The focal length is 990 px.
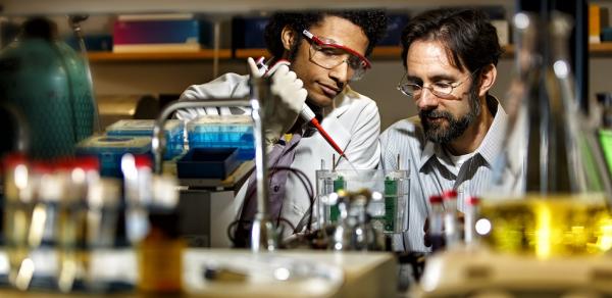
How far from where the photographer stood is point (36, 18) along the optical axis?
6.70 feet

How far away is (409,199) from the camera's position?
2.66 m

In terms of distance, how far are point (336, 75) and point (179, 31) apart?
118cm

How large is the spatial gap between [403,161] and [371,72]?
0.94ft

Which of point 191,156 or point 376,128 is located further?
point 376,128

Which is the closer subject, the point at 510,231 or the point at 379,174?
the point at 510,231

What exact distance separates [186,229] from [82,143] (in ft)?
1.04

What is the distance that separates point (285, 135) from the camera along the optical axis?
2.67m

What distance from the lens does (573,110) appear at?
1397 mm

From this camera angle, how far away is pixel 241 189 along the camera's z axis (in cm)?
239

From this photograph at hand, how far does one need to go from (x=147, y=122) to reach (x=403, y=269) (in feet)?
3.04

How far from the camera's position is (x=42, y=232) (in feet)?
4.36

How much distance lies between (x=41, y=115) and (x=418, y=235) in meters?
1.30

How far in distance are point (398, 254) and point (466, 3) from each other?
500mm

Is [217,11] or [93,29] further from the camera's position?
[93,29]

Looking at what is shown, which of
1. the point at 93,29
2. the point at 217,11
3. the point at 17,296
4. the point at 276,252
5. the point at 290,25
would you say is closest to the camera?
the point at 17,296

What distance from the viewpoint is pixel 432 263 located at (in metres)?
1.16

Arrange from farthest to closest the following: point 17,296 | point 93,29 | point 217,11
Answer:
1. point 93,29
2. point 217,11
3. point 17,296

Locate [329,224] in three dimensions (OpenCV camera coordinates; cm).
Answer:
(5, 16, 208)

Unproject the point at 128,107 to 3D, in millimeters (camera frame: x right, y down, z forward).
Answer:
(-653, -152, 3648)

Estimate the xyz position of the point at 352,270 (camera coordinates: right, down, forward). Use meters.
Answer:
(0.06, 0.17, 1.36)

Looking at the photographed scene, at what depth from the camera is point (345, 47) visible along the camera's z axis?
2795 millimetres

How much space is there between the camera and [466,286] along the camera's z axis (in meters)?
1.11
